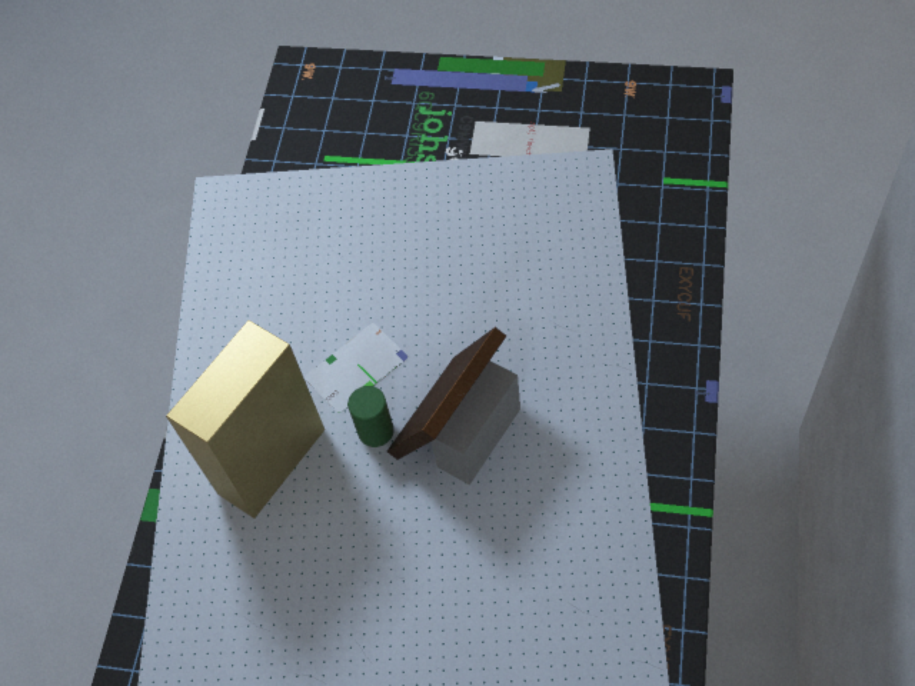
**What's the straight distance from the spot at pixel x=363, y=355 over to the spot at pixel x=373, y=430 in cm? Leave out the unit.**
10

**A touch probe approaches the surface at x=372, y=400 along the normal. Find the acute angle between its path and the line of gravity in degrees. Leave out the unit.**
0

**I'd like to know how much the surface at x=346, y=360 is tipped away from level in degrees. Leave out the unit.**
0

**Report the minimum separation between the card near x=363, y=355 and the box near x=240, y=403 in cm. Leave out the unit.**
2

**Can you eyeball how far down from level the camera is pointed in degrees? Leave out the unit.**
60

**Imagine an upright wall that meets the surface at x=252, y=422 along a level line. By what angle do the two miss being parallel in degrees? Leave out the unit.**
0

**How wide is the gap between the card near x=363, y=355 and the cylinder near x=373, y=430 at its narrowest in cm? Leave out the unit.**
2

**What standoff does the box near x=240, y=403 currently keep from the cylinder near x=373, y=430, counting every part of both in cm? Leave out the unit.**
3

